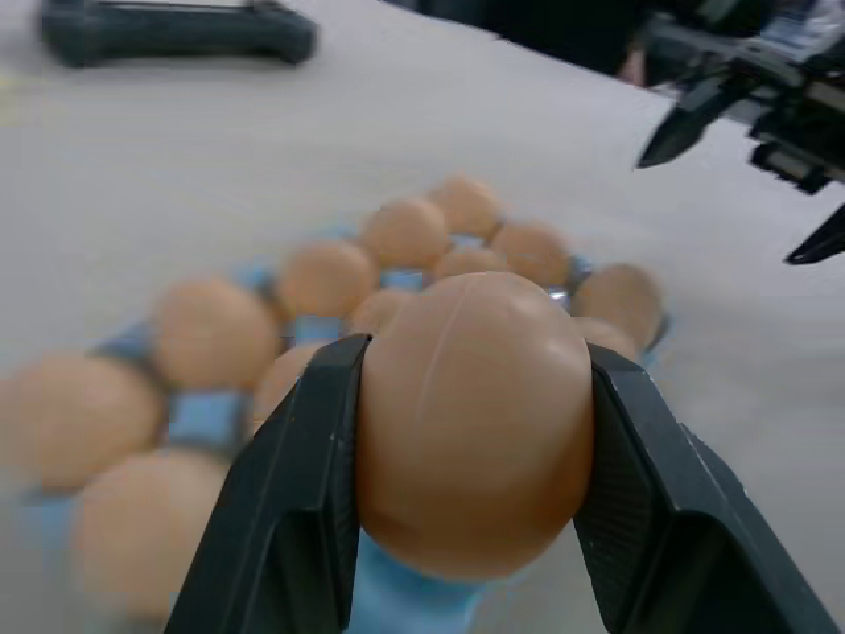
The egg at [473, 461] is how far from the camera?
~7.1 centimetres
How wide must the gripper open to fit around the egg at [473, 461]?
~3.4 centimetres
